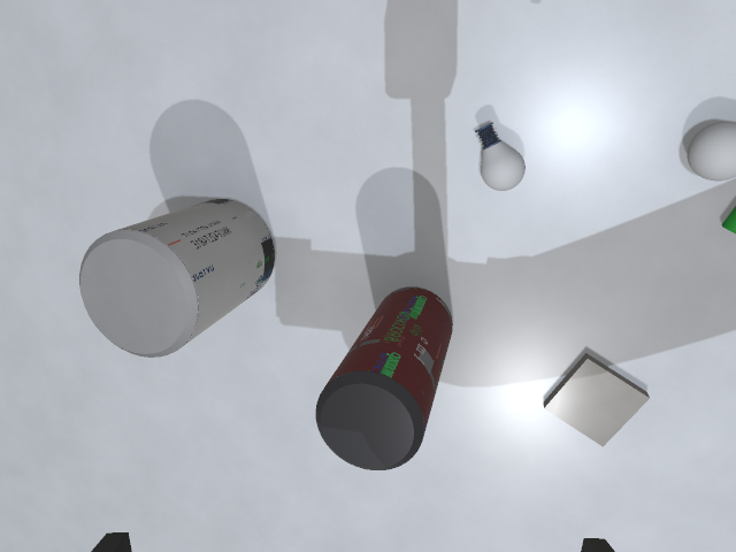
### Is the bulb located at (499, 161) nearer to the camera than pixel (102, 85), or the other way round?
bulb located at (499, 161)

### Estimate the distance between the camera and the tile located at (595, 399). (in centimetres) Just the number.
36

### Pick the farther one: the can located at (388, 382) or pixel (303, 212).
pixel (303, 212)

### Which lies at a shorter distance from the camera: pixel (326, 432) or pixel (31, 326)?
pixel (326, 432)

